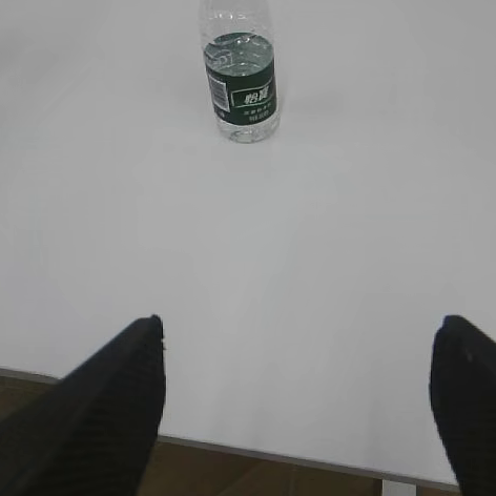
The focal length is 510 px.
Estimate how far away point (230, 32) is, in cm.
39.9
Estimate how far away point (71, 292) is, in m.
0.38
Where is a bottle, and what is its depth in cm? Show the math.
Pixel: (242, 71)
Endpoints: (205, 69), (274, 63)
Apparent size = √((274 - 205)² + (69 - 63)²) = 69 px
True size ≈ 5.8 cm
Depth = focal length · true size / apparent size = 510 · 5.8 / 69 = 42.9 cm
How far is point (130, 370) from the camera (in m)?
0.10
